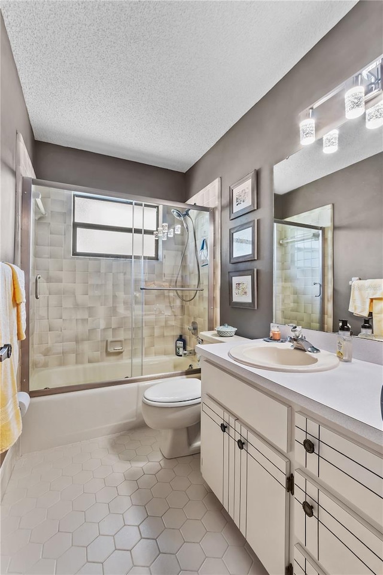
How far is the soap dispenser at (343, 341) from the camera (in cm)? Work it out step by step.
Endpoints: (344, 319), (344, 362)
Actual span ≈ 18.7 cm
Span in the image = 362 − 319 = 43 px
Focal length ≈ 260 px
Distance from the camera = focal length × actual span / span in the image = 260 × 18.7 / 43 = 113.1 cm
